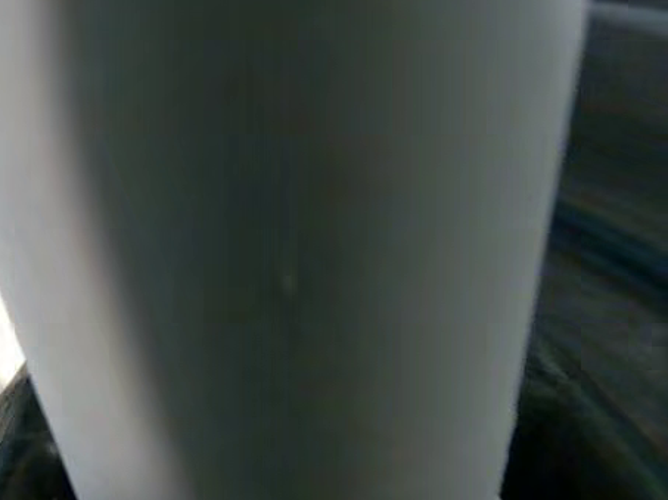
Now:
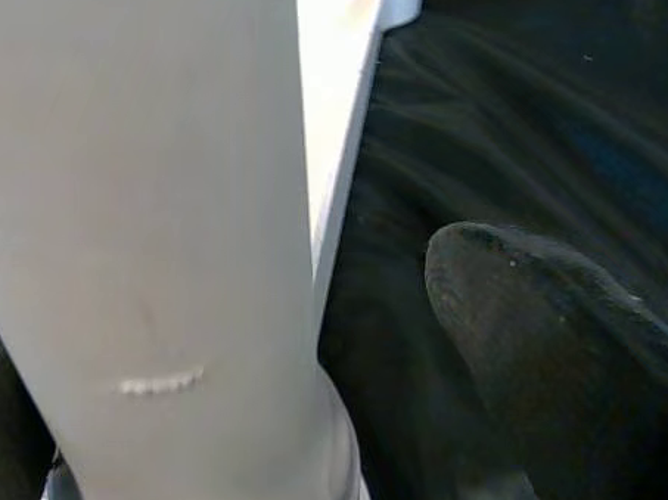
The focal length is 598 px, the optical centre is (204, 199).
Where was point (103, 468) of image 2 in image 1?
out of view
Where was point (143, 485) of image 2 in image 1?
out of view
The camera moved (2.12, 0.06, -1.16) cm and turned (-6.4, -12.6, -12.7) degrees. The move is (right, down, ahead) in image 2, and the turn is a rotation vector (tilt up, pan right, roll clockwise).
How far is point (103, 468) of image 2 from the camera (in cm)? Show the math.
Match in image 1: out of view, so can't triangulate
Estimated depth ≈ 6.7 cm
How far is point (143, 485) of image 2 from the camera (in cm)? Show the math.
Match in image 1: out of view, so can't triangulate
Estimated depth ≈ 6.7 cm
